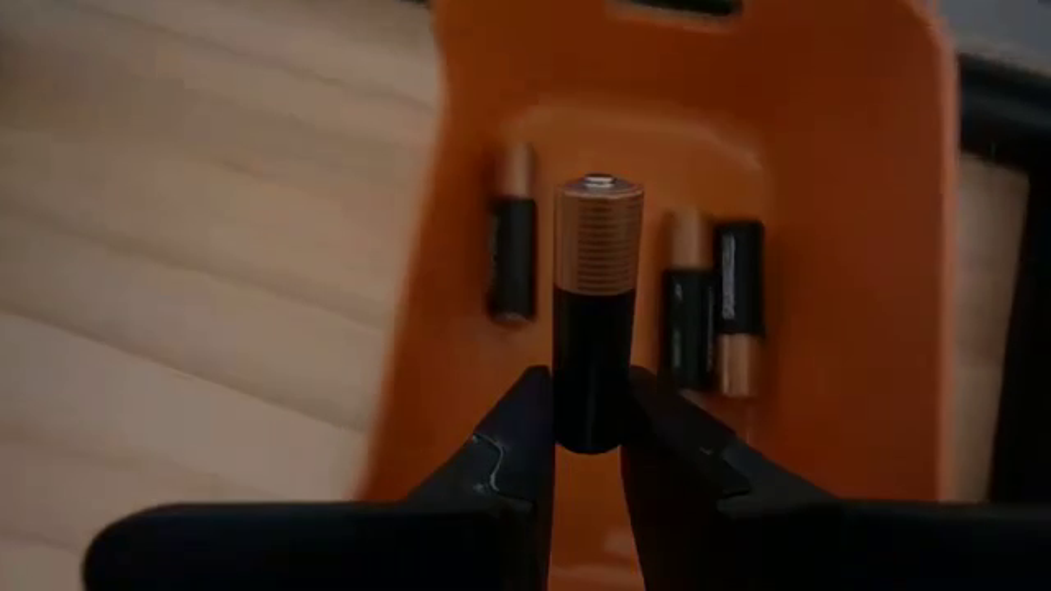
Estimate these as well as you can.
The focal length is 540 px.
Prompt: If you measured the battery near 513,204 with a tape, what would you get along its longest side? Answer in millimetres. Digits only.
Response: 53

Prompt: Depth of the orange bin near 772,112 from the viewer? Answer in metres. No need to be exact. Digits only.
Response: 0.15

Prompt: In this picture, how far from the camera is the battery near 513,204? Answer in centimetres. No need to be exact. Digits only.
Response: 15

